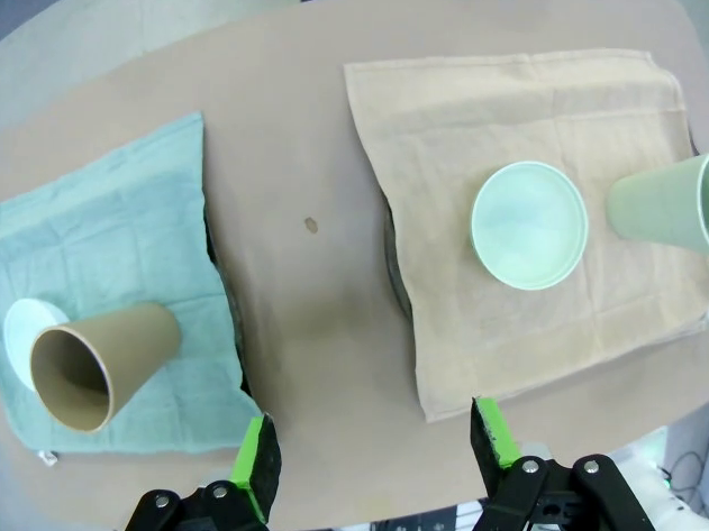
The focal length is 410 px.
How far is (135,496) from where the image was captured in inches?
15.74

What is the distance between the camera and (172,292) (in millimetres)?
359

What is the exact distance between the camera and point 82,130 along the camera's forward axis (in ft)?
1.13

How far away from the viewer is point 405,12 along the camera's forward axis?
0.36 meters

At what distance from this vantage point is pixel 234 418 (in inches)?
14.74

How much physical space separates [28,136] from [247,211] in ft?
0.93

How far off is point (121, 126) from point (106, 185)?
0.213 ft

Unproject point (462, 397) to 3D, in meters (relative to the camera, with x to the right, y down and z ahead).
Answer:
(0.102, 0.125, 0.362)

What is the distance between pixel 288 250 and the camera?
0.39m

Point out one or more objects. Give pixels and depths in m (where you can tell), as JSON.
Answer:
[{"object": "pale green cup", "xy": [663, 203]}, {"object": "mint green bowl", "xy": [530, 225]}, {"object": "brown cup", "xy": [93, 363]}, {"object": "pale blue bowl", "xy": [28, 329], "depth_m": 0.331}]

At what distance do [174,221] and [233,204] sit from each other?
0.193 ft

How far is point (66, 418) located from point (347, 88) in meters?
0.36

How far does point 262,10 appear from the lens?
0.35m

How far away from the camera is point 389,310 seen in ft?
1.32

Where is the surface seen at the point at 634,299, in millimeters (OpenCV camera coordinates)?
(290, 34, 353)
